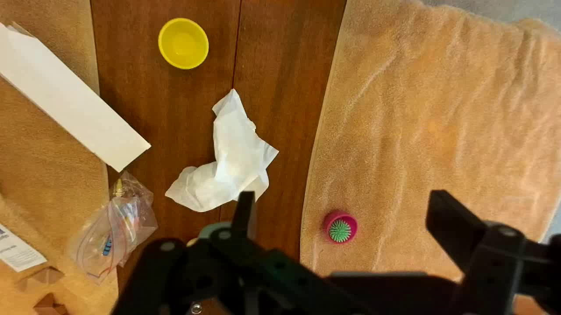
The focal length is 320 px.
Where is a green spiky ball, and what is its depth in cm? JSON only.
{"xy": [339, 230], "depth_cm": 55.9}
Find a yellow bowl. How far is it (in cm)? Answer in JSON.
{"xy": [182, 38], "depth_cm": 42.2}
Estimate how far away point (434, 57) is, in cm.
52.8
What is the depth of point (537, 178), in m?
0.685
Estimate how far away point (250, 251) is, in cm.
10.3
